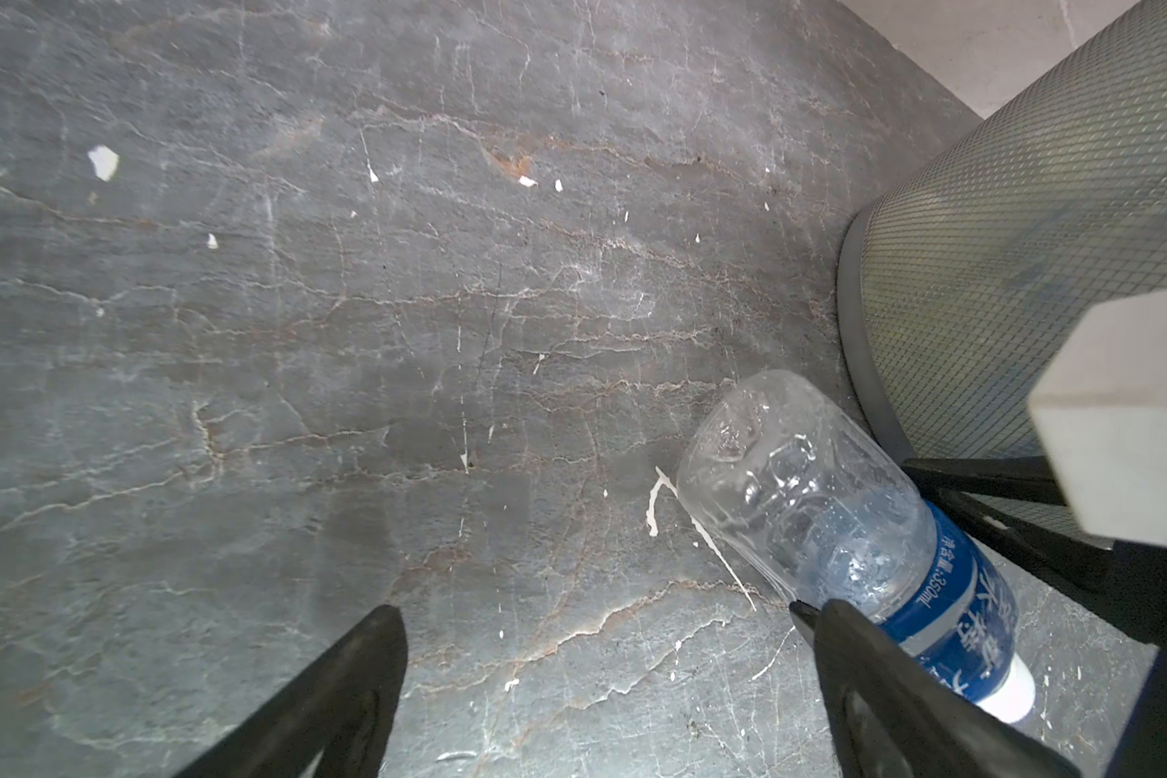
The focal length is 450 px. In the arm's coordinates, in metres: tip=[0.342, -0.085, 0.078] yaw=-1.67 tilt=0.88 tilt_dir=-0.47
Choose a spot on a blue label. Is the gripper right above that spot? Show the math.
Blue label: at (954, 626)
Spot straight below the gripper: (529, 603)
Offset right in the picture ≈ 0.124 m
Offset up in the picture ≈ -0.008 m
Picture right, in the arm's axes = (cos(yaw), sin(yaw)) = (cos(-1.67), sin(-1.67)) = (-0.099, -0.995)
Picture up, in the arm's axes = (-sin(yaw), cos(yaw)) = (0.995, -0.099)
Move = offset right × picture right + offset up × picture up = 0.124 × (-0.099, -0.995) + (-0.008) × (0.995, -0.099) = (-0.020, -0.123) m
Target = tip + move = (0.342, -0.085) + (-0.020, -0.123) = (0.322, -0.208) m
Distance to move = √((-0.020)² + (-0.123)²) = 0.125 m
Lined up (within 0.02 m)? 0.125 ≥ 0.02, so no
